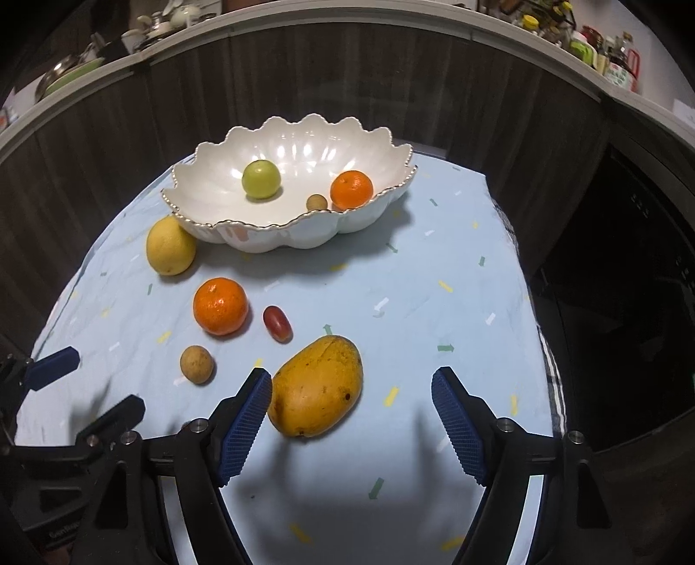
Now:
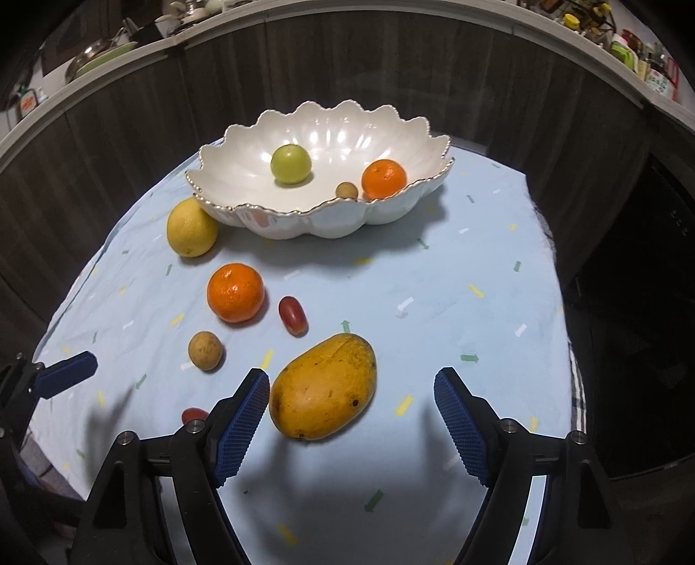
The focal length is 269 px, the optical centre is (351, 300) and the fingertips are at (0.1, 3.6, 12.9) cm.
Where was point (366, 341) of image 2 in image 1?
[349, 340]
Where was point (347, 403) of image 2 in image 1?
[341, 397]
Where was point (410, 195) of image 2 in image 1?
[378, 203]
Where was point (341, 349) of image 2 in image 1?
[328, 349]
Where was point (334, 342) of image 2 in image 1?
[321, 343]
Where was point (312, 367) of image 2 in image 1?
[304, 368]
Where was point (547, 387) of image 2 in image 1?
[522, 367]
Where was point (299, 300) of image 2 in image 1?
[281, 309]
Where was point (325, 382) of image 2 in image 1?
[318, 380]
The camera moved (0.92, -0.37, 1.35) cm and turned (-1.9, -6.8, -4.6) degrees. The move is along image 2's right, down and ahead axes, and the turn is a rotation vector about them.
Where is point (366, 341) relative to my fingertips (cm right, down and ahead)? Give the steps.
Match in image 1: (349, 340)
Lens distortion: small
Without the rotation = (349, 340) rotated by (1.9, 6.8, 4.6) degrees = (378, 332)
Parallax in x = 378 - 366 = 12 px
Pixels from centre = 378 - 351 = 27 px
Depth = (focal length * move right - pixels from centre * move ahead) / parallax = (269 * 0.92 - 27 * 1.35) / 12 = (247.48 - 36.45) / 12 = 211.03 / 12 = 17.6 cm
Right of the camera = (x - centre x) * depth / focal length = (366 - 351) * 17.6 / 269 = 1.0 cm
Down from the camera = (y - centre y) * depth / focal length = (341 - 300) * 17.6 / 269 = 2.7 cm
Offset = (right, down, depth) - fingertips = (1.0, 2.7, 17.6) - (0.1, 3.6, 12.9) = (0.9, -0.9, 4.7) cm
Between the fingers? no
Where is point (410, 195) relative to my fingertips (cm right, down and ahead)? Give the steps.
Match in image 1: (378, 203)
Lens distortion: too large to triangulate
Depth: about 18.6 cm
Right of the camera: about 4.3 cm
Down from the camera: about -7.8 cm
Offset = (right, down, depth) - fingertips = (4.3, -7.8, 18.6) - (0.1, 3.6, 12.9) = (4.2, -11.4, 5.7) cm
Between the fingers? no
